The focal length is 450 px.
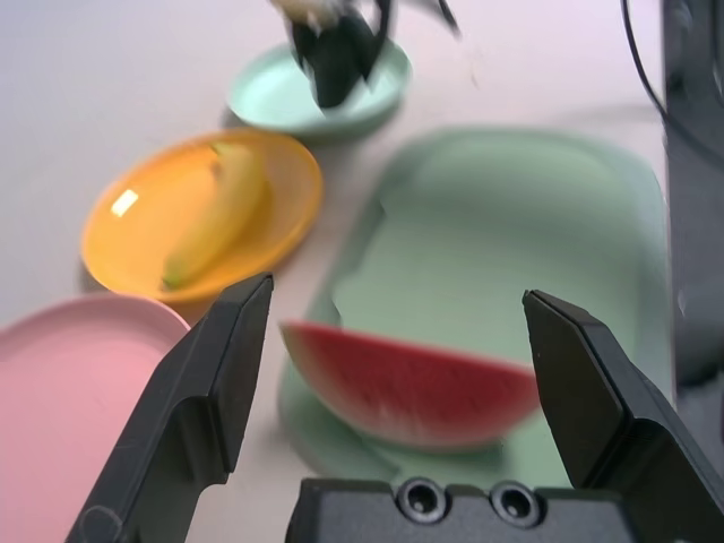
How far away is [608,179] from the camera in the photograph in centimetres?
33.4

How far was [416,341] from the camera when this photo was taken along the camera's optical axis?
27.7 centimetres

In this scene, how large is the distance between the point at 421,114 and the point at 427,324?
237 millimetres

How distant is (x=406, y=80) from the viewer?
45.4 centimetres

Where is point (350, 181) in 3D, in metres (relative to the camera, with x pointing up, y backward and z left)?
(0.080, -0.388, 0.010)

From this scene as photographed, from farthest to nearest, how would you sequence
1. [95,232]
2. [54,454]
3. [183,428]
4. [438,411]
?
[95,232]
[54,454]
[438,411]
[183,428]

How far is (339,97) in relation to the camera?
0.385 metres

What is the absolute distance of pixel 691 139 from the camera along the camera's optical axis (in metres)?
1.326

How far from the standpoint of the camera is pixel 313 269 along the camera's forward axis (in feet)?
1.084

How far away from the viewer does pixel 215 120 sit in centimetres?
48.3

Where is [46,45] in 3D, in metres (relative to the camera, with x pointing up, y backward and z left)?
(0.358, -0.697, 0.492)

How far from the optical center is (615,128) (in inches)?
14.57

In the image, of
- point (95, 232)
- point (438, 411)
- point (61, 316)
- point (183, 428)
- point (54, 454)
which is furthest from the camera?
point (95, 232)

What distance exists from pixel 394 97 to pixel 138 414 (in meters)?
0.422

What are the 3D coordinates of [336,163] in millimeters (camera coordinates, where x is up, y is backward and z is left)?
(101, -407, 22)

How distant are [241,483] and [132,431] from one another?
19.2 centimetres

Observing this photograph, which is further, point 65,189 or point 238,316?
point 65,189

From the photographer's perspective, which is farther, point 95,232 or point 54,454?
point 95,232

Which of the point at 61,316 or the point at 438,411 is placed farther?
the point at 61,316

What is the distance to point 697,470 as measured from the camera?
0.225 feet

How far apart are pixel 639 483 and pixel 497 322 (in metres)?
0.197

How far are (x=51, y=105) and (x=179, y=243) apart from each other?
15.46 inches

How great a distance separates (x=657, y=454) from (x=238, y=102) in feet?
1.600
